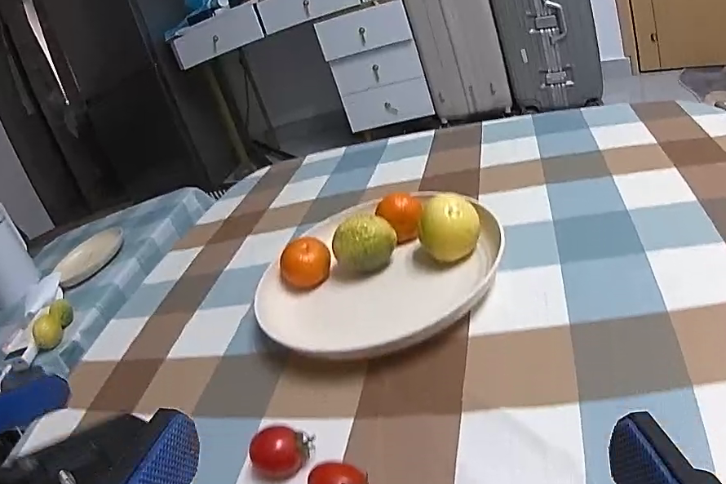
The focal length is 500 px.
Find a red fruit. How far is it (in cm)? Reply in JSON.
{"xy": [279, 449], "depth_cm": 25.6}
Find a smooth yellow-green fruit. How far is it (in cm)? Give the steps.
Location: (451, 220)
Endpoints: (440, 262), (458, 195)
Size in pixels = sqrt((458 - 440)^2 + (262 - 195)^2) = 69 px
True size: about 5.2 cm
Distance from the camera = focal length * true size / size in pixels = 500 * 5.2 / 69 = 37.7 cm
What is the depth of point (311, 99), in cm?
237.2
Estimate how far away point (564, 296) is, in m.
0.33
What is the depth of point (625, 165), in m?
0.45
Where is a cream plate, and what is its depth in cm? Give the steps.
Location: (356, 317)
Endpoints: (262, 328), (500, 256)
Size in pixels = sqrt((500 - 262)^2 + (328 - 256)^2) = 249 px
True size: about 18.2 cm
Distance from the camera = focal length * true size / size in pixels = 500 * 18.2 / 249 = 36.5 cm
